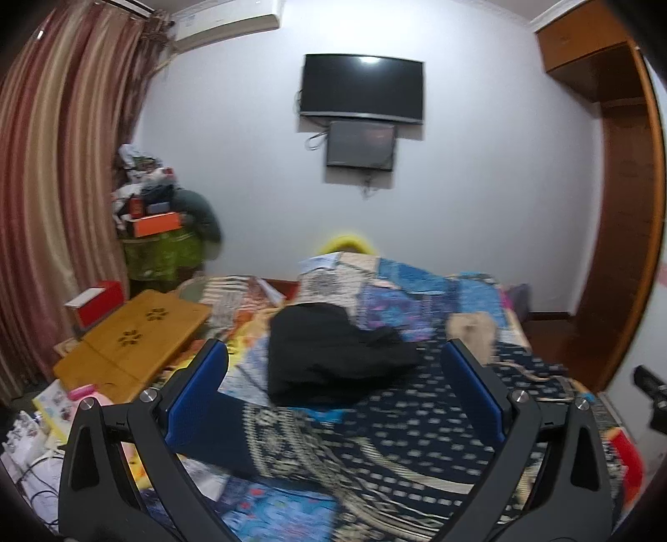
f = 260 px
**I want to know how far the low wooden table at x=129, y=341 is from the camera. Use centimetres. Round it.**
52 cm

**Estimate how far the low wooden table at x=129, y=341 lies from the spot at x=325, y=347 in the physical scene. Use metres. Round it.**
0.56 m

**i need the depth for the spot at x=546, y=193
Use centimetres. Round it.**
132 cm

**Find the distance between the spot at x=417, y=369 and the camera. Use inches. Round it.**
17 in

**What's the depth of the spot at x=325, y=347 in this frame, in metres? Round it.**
0.47 m

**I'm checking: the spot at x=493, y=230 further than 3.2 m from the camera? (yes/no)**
no

